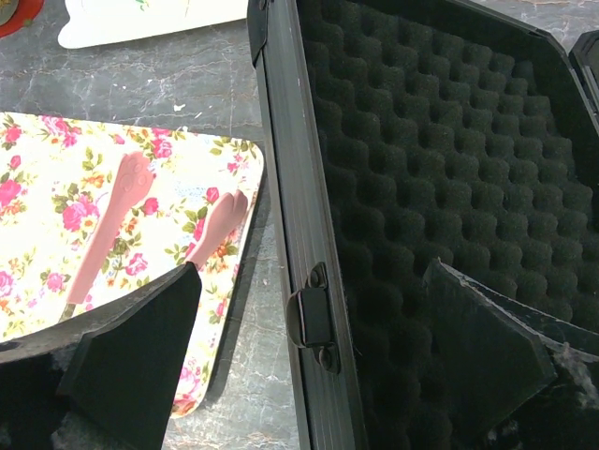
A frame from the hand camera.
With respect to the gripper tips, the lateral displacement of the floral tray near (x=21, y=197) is 26.3 cm left.
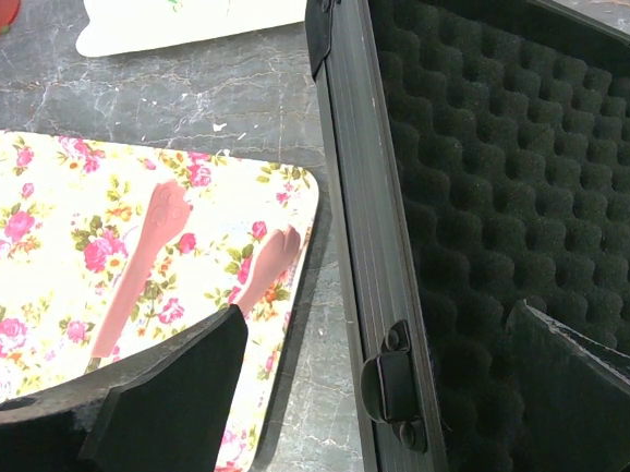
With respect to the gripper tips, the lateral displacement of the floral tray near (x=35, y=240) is 26.3 cm left.
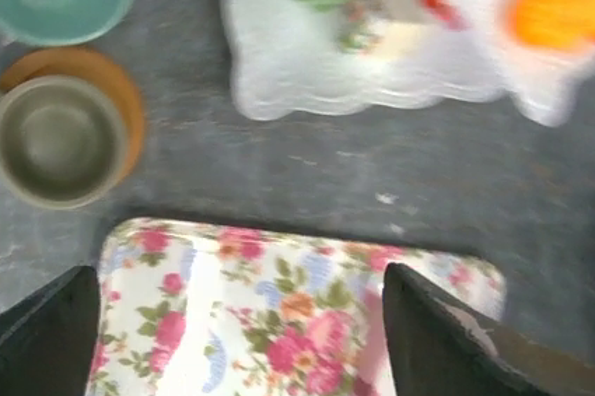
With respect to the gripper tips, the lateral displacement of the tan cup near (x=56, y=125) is 10.8 cm left.
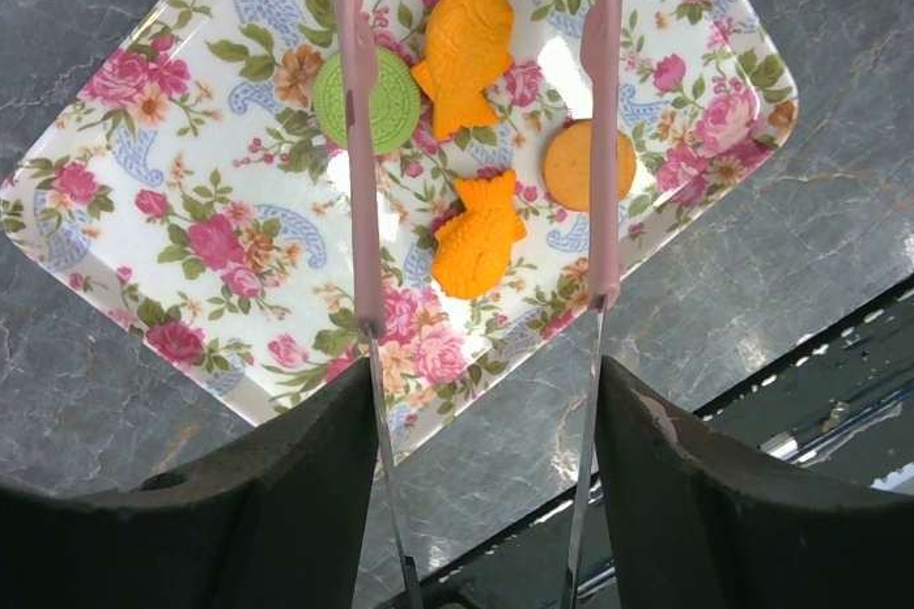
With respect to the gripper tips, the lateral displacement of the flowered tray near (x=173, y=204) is 13.9 cm left.
